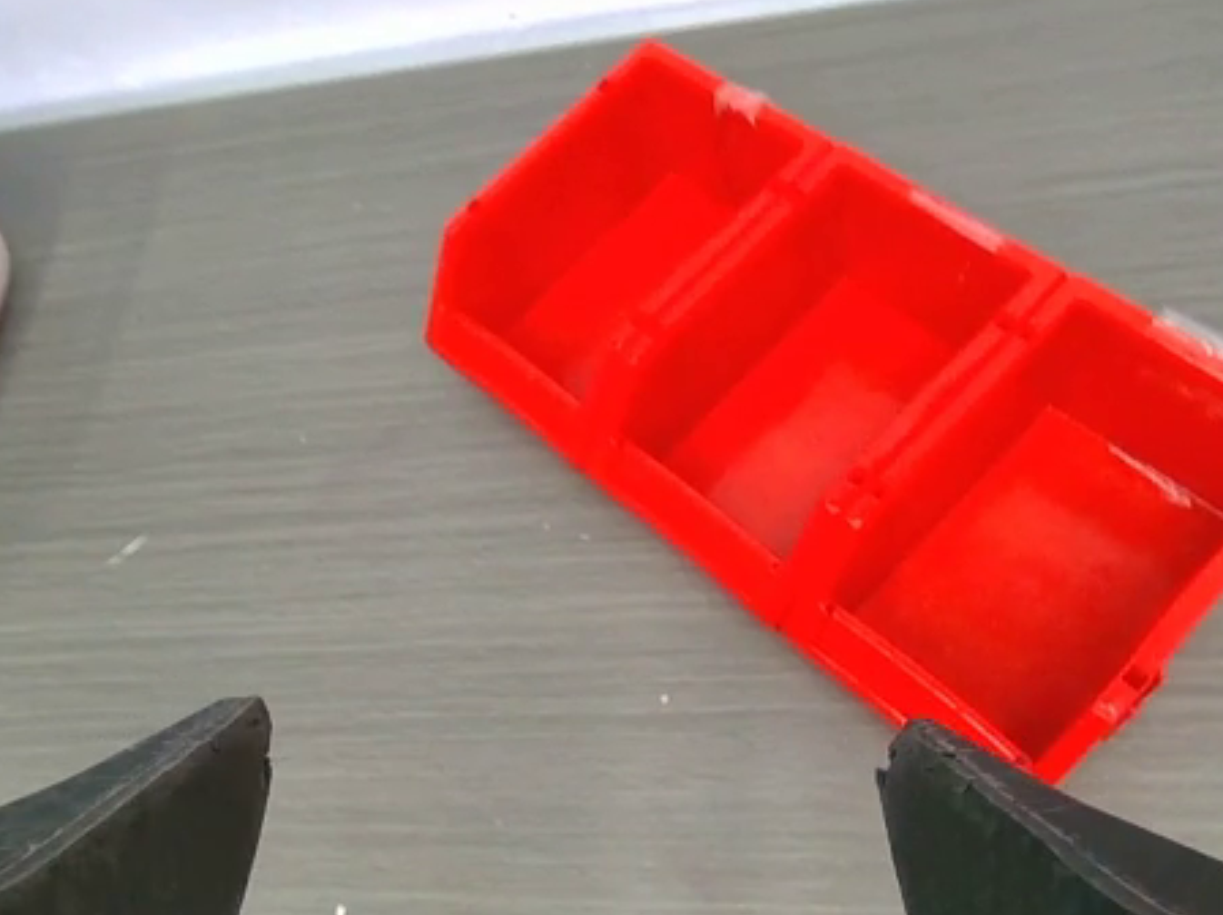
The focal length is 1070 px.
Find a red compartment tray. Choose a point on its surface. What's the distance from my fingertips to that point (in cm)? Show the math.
Where the fingertips would meet: pixel (569, 737), depth ≈ 14.9 cm
Red compartment tray: pixel (946, 458), depth ≈ 43.0 cm
Forward = object depth - fingertip depth = 43.0 - 14.9 = 28.1 cm
Right of the fingertips ≈ 14.7 cm
Down from the fingertips ≈ -7.8 cm
Straight-line distance = sqrt(forward^2 + right^2 + down^2) = sqrt(28.1^2 + 14.7^2 + (-7.8)^2) = 32.7 cm
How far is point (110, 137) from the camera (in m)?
0.706
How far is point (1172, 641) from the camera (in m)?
0.367
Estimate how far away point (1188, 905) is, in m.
0.082
